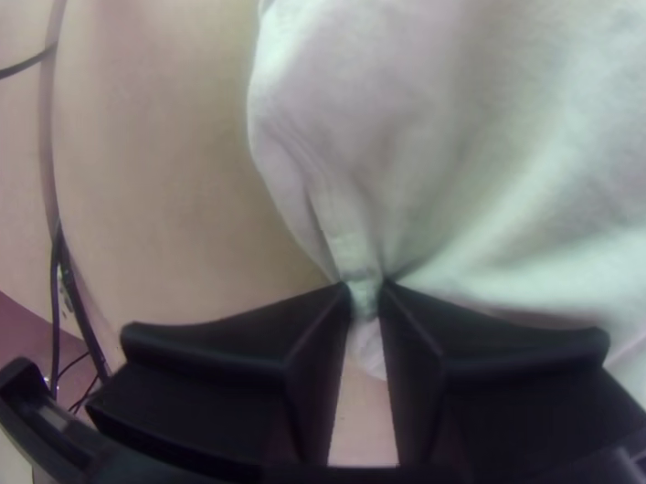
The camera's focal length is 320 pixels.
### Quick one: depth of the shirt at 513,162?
8.3 centimeters.

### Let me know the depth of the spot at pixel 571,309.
9.0 centimeters.

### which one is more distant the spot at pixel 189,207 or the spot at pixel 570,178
The spot at pixel 189,207.

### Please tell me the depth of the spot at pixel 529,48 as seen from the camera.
6.9 centimeters.

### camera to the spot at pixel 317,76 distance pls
8.1 centimeters.

